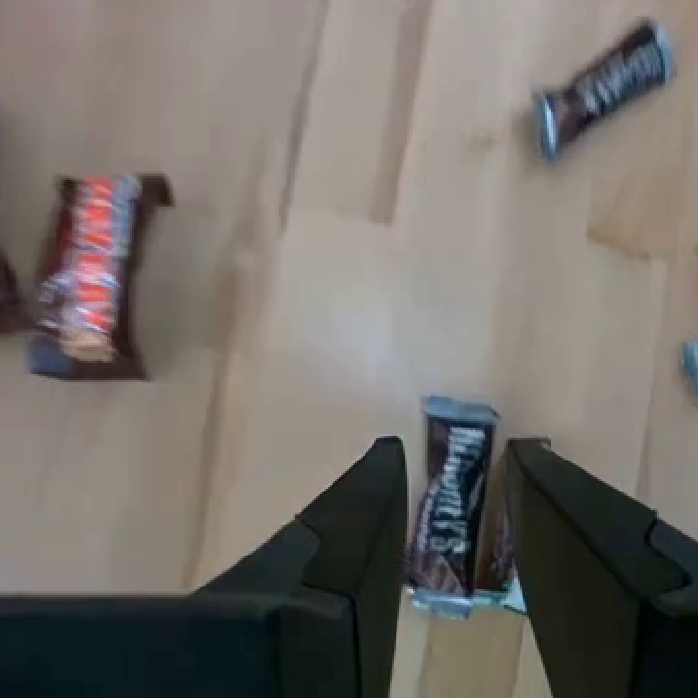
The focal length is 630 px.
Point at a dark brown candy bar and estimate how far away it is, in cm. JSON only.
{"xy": [82, 349], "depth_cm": 22.2}
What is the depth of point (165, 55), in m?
0.25
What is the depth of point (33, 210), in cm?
23.4
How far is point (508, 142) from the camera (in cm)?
27.5
